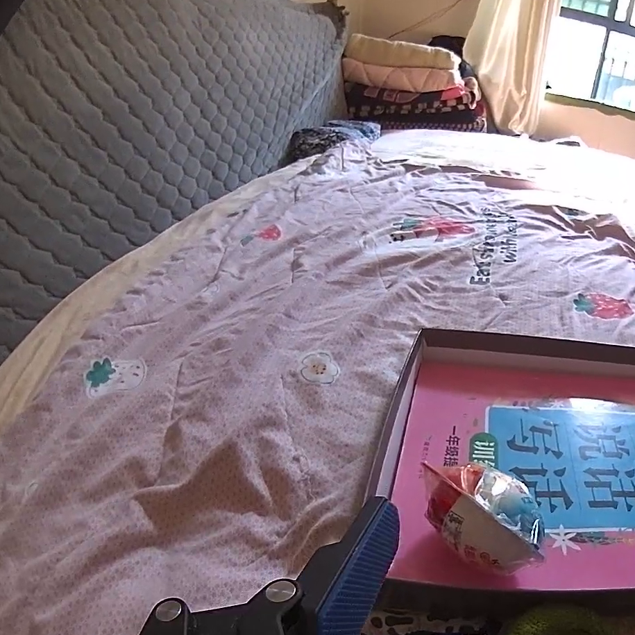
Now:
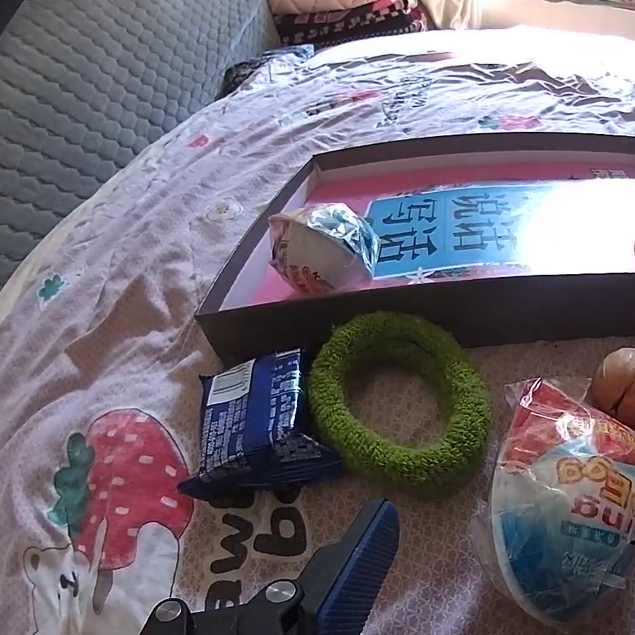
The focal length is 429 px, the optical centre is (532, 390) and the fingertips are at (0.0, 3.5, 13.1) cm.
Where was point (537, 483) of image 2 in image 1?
out of view
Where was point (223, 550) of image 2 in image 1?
out of view
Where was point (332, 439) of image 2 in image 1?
out of view
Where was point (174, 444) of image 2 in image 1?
out of view
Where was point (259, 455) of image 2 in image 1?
out of view
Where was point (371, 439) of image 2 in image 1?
out of view
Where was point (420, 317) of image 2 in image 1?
[592, 612]
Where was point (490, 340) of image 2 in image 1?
[629, 613]
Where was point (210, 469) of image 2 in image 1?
out of view
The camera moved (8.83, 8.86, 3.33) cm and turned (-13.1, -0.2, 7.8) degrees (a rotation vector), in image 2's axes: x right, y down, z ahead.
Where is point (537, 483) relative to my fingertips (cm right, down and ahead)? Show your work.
In image 1: out of view, so can't triangulate
Estimated depth ≈ 11.1 cm
Right of the camera = (x − centre x) × depth ÷ focal length = (537 − 532) × 11.1 ÷ 429 = 0.1 cm
Down from the camera = (y − centre y) × depth ÷ focal length = (483 − 390) × 11.1 ÷ 429 = 2.4 cm
From the fingertips = (right, down, depth) − fingertips = (0.1, 2.4, 11.1) − (0.0, 3.5, 13.1) = (0.1, -1.1, -2.0) cm
If I closed now, would that point be between the fingertips? maybe
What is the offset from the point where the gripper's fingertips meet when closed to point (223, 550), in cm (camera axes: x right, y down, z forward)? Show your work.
In image 1: out of view, so can't triangulate
Estimated depth ≈ 12.5 cm
Right of the camera ≈ -11.9 cm
Down from the camera ≈ 6.2 cm
From the fingertips = (right, down, depth) − fingertips = (-11.9, 6.2, 12.5) − (0.0, 3.5, 13.1) = (-11.9, 2.7, -0.6) cm
If I closed now, would that point be between the fingertips? no
